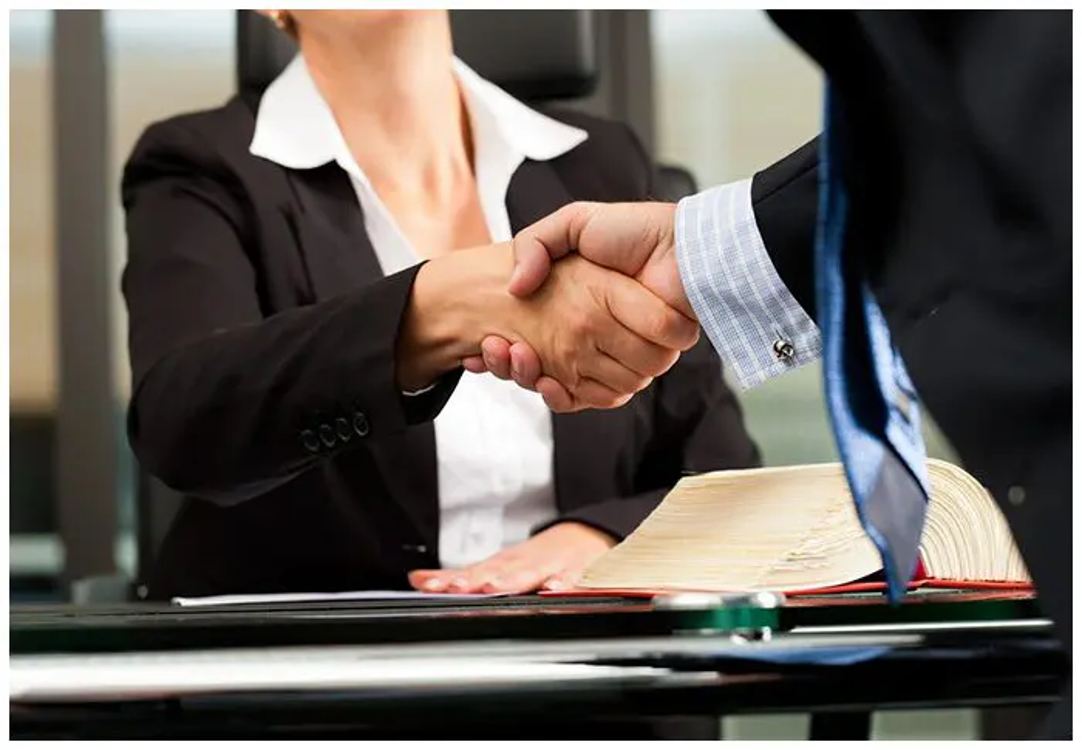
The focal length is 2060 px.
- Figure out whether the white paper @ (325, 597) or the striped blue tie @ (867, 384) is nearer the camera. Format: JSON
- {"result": "striped blue tie"}
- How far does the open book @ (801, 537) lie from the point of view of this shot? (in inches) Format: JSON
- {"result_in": 55}
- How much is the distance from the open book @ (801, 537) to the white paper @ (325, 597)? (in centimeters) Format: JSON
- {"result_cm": 34}
